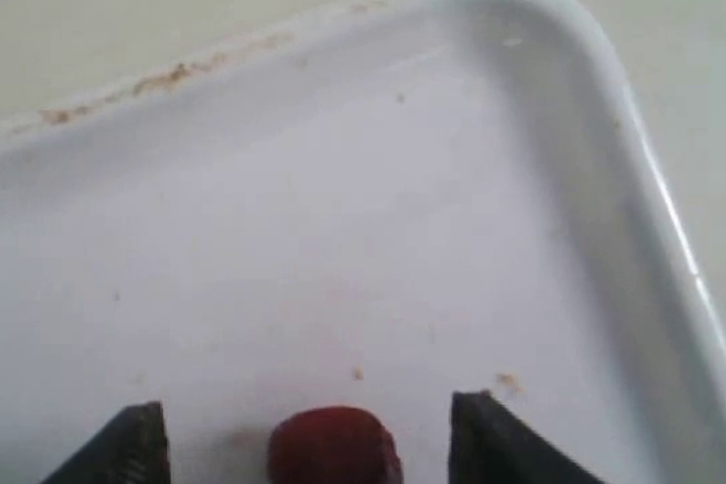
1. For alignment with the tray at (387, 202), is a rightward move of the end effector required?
Yep
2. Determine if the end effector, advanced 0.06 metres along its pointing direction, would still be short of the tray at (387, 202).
Nope
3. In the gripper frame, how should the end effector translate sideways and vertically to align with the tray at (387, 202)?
Right by 0.019 metres / up by 0.034 metres
